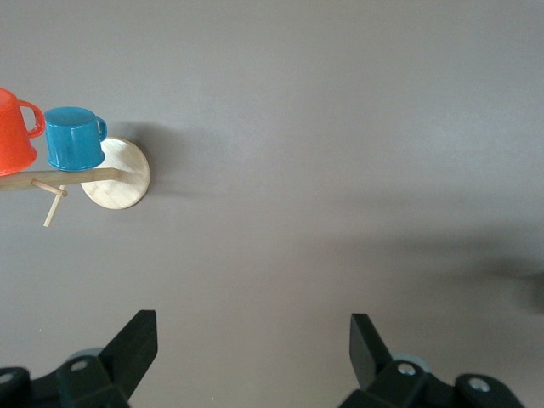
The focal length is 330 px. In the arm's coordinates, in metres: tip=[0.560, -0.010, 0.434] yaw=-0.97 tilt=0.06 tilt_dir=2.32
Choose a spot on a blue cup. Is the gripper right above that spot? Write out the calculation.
Blue cup: at (76, 132)
Going straight down, the gripper lands at: (283, 218)
Gap right in the picture ≈ -0.273 m
Gap up in the picture ≈ 0.143 m
Picture right, in the arm's axes = (cos(yaw), sin(yaw)) = (cos(-0.97), sin(-0.97)) = (0.565, -0.825)
Picture up, in the arm's axes = (-sin(yaw), cos(yaw)) = (0.825, 0.565)
Move = gap right × picture right + gap up × picture up = -0.273 × (0.565, -0.825) + 0.143 × (0.825, 0.565) = (-0.036, 0.306) m
Goal = tip + move = (0.560, -0.010) + (-0.036, 0.306) = (0.524, 0.296) m
Length of the move = √((-0.036)² + 0.306²) = 0.308 m
Lined up (within 0.02 m)? 0.308 ≥ 0.02, so no
